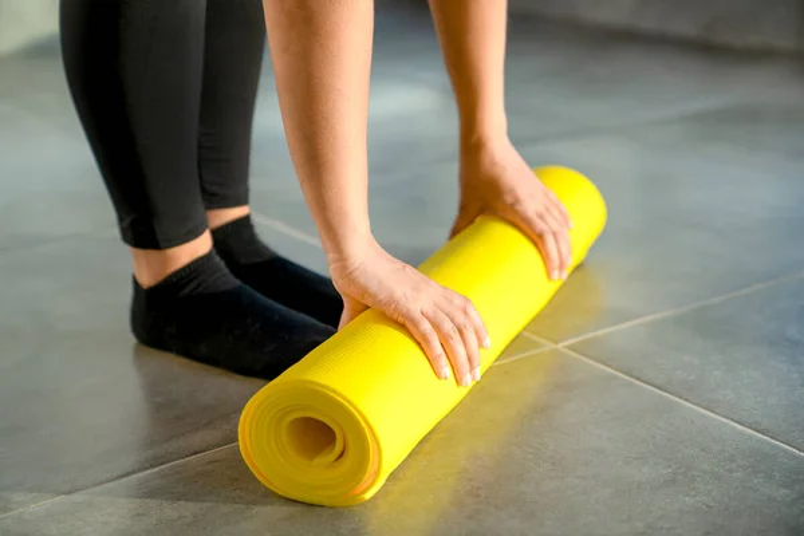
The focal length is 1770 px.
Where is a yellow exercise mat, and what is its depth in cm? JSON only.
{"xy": [391, 370], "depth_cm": 176.2}
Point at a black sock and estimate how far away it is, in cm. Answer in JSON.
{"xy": [223, 322], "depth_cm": 207.6}
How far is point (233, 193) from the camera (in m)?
2.242
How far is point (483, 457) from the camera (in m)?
1.845
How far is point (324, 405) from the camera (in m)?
1.720
